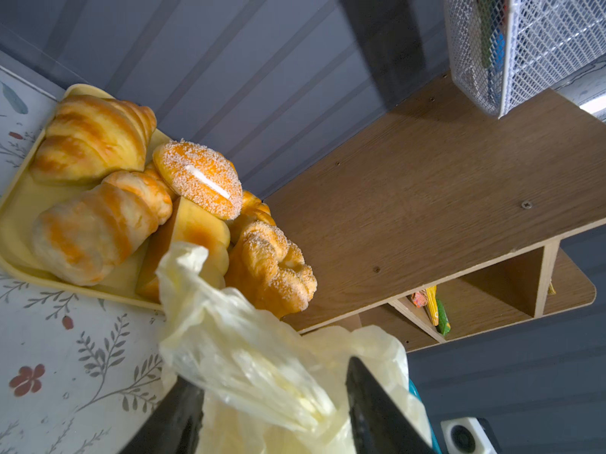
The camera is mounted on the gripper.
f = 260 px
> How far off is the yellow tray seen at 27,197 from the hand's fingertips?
0.22 m
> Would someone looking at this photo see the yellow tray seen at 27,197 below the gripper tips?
no
